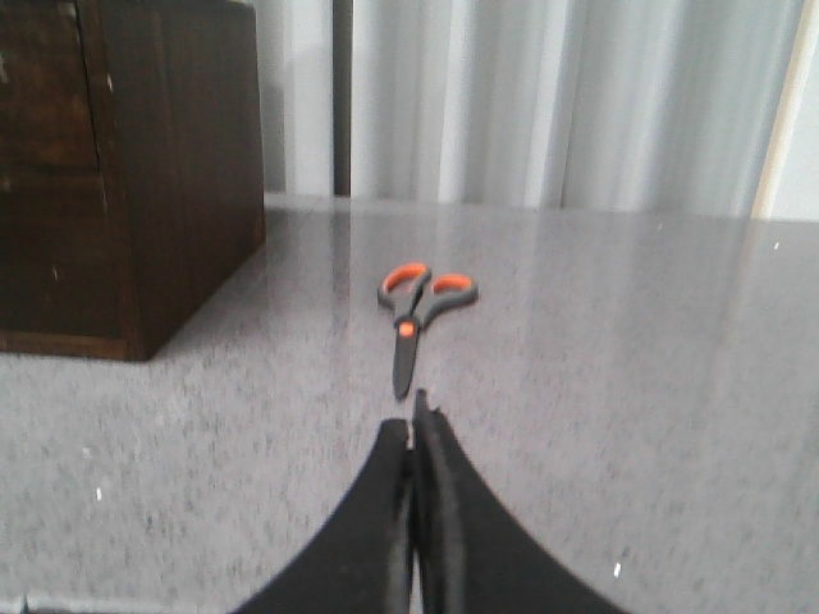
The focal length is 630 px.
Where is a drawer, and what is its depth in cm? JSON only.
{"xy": [32, 195], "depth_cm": 34.6}
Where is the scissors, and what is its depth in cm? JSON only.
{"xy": [416, 306], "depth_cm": 47.9}
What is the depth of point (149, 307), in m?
0.386
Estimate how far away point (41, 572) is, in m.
0.241
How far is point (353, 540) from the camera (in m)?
0.074
